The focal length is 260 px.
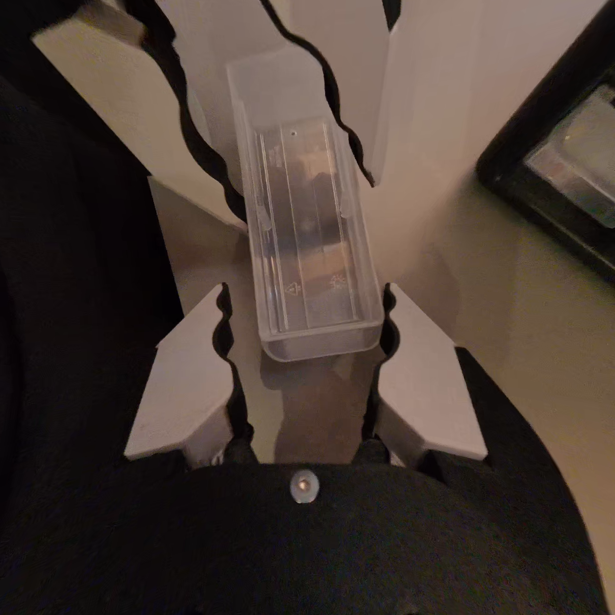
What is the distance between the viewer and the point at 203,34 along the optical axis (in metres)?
0.182

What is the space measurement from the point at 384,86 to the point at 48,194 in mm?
231

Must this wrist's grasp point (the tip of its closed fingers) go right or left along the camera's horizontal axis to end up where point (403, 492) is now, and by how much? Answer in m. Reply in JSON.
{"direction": "right", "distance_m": 0.018}

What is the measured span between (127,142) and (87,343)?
5.58 inches

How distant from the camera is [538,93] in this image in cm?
9.8

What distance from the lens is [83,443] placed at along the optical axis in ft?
0.202

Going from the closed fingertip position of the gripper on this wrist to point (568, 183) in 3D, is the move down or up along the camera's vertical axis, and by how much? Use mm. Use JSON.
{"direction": "up", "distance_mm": 42}

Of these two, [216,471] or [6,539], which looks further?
[6,539]

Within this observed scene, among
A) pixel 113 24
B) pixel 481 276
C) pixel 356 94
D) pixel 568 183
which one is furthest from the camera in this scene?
pixel 481 276

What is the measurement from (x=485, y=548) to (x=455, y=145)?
18.8 centimetres

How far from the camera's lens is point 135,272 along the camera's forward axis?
17.1 cm

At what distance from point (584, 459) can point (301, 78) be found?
0.874 feet

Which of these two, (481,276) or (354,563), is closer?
(354,563)

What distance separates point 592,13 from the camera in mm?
153

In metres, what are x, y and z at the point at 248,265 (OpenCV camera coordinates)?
(-0.037, -0.027, 0.164)

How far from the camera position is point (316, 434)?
149mm

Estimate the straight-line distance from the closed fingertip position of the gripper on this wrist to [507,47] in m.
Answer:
0.188

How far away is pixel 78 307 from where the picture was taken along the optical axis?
172 millimetres

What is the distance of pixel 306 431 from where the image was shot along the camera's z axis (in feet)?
0.492

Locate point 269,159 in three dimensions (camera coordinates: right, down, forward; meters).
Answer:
(-0.024, -0.095, 0.166)

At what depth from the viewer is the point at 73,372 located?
6.60 inches

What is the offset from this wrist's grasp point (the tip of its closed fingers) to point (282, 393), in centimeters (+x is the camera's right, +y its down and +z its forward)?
(-1.5, 6.6, 0.1)

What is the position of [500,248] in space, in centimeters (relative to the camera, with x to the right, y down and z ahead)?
(11.0, -3.4, 14.7)

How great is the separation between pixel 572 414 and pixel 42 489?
0.309 metres

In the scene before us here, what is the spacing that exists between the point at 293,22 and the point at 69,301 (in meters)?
0.201

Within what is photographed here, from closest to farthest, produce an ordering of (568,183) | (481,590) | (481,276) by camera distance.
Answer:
(481,590), (568,183), (481,276)

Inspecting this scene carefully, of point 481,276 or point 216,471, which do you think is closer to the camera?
point 216,471
